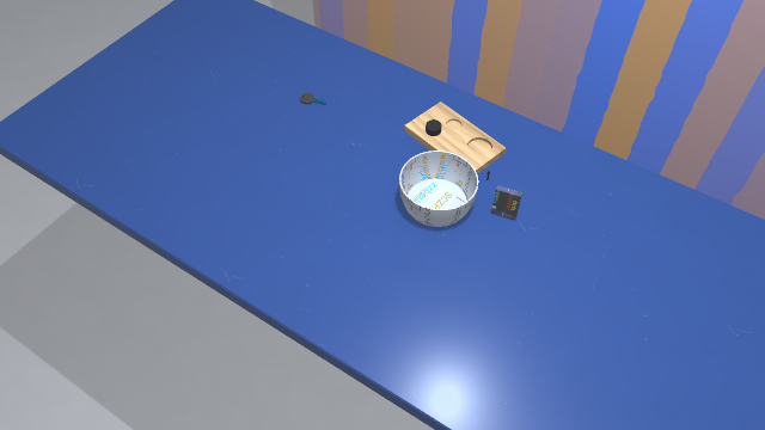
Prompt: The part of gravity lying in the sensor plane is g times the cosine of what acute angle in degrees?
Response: 52

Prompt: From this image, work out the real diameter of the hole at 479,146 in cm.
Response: 4.1

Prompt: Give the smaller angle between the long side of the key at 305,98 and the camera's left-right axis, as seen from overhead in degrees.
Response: 21

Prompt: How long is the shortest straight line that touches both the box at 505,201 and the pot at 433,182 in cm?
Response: 2.6

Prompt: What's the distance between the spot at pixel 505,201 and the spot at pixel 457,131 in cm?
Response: 17.9

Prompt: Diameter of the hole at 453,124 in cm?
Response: 2.7

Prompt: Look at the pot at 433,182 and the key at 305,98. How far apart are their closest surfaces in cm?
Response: 22.9

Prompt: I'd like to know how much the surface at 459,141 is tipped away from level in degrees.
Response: 0

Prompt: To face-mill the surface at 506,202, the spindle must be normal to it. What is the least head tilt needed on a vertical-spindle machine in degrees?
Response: 90

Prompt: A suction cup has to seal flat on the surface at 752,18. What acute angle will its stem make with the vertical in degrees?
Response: 90

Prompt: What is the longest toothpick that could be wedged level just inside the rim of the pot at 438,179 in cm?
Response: 11.3

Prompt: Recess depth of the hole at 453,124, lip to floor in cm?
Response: 0.4

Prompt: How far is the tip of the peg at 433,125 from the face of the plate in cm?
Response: 1.3

